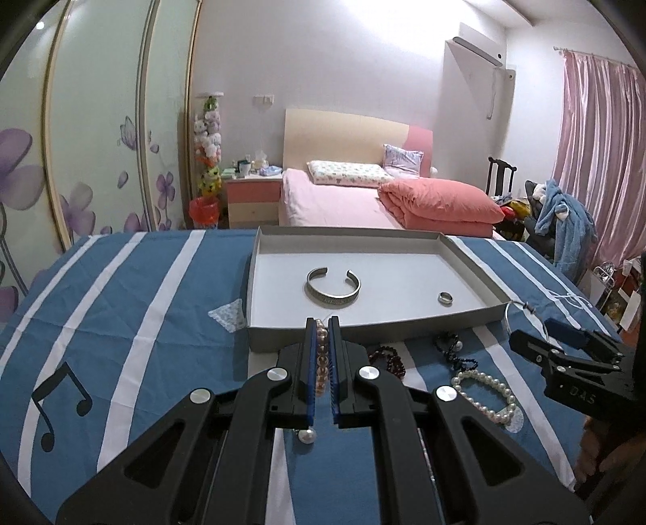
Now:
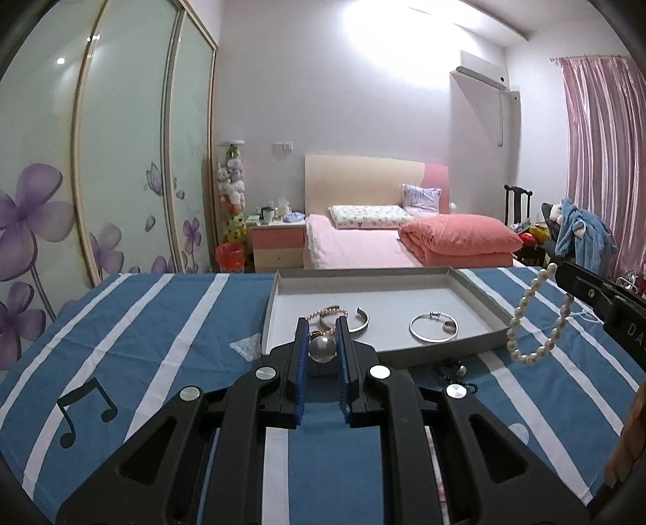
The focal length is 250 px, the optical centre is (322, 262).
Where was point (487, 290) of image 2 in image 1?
[477, 262]
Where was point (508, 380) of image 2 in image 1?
[503, 358]
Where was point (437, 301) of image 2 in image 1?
[428, 267]
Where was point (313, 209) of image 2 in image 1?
[291, 163]
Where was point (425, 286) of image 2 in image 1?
[415, 251]
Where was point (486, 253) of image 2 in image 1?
[467, 220]
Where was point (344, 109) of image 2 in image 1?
[330, 65]
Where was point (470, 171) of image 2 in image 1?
[455, 139]
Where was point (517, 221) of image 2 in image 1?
[498, 193]
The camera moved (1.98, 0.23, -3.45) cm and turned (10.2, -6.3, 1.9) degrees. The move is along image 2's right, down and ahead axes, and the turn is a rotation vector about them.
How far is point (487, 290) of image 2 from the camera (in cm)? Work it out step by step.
Match in image 1: (477, 262)
Lens distortion: too large to triangulate
Estimated depth ≈ 41.6 cm
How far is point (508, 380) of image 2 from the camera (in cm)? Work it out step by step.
Match in image 1: (503, 358)
Lens distortion: too large to triangulate
Estimated depth ≈ 20.7 cm
